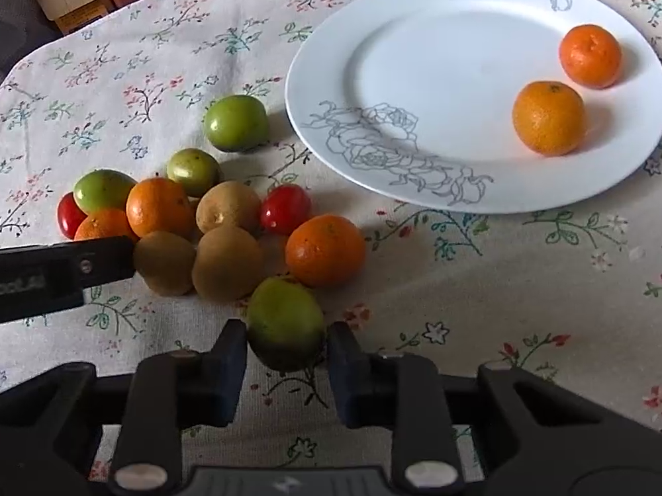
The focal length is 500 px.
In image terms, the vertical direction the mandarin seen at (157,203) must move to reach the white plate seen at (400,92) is up.
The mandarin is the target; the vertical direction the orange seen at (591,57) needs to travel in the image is down.
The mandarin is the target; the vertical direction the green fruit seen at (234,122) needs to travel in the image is down.
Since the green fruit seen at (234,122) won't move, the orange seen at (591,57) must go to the left in the image to meet it.
